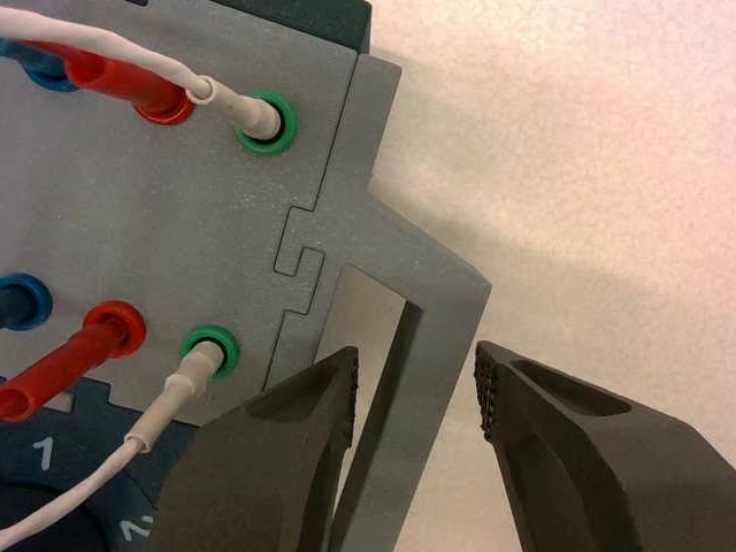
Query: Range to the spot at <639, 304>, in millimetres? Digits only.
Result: 211
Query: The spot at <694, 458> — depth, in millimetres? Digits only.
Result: 72
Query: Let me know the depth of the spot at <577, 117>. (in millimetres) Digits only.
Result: 193
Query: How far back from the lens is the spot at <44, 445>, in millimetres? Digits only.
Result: 157
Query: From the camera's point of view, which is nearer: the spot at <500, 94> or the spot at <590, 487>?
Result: spot at <590, 487>
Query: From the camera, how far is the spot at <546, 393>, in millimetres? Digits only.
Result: 97
